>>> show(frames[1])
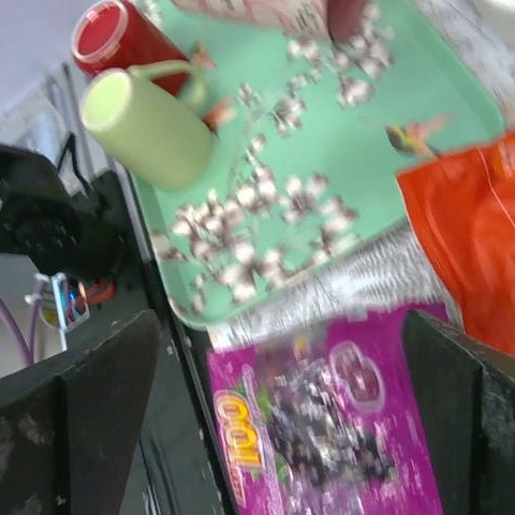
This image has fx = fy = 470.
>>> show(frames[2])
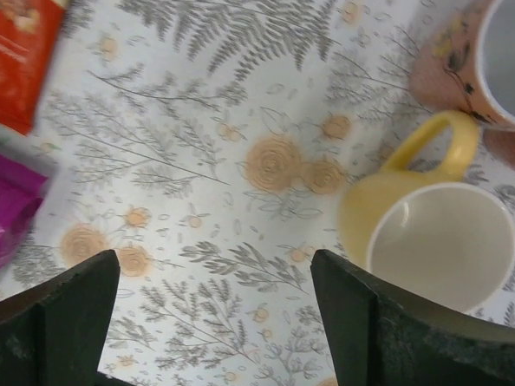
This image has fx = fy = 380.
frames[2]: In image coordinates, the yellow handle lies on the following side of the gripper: right.
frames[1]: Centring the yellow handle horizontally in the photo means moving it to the right.
